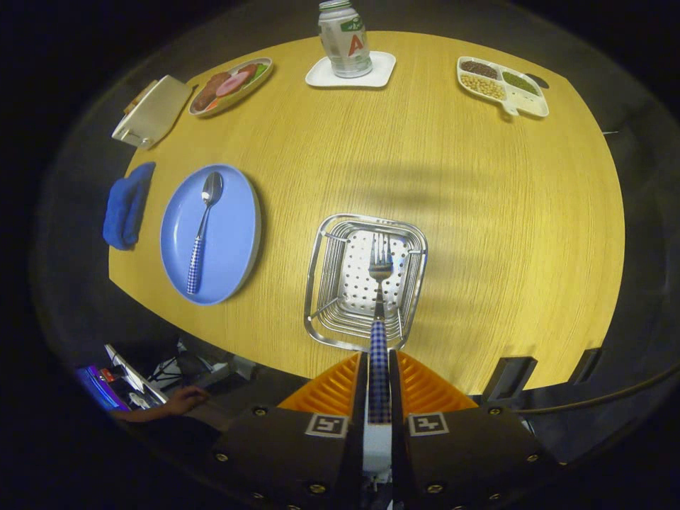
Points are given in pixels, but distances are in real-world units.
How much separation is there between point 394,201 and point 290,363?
268mm

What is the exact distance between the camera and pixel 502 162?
8.59 inches

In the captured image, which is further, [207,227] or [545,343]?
[207,227]

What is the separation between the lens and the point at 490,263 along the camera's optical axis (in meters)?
0.22

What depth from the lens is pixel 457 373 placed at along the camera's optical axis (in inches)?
8.69

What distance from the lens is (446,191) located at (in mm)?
234

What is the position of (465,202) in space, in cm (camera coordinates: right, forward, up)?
(13.9, 22.9, 7.0)

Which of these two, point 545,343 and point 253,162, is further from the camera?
point 253,162

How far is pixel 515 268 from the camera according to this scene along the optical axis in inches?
8.30

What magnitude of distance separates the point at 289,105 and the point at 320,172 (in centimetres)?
17.0

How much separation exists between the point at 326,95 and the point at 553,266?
0.42m

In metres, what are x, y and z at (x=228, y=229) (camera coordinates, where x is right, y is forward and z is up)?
(-0.155, 0.292, 0.041)

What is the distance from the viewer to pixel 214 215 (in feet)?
0.98

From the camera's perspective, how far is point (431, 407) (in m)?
0.07

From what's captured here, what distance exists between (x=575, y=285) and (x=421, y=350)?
0.24m

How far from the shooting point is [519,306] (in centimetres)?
20.7

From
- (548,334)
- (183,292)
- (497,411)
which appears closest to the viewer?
(497,411)

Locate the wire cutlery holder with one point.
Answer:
(319, 283)
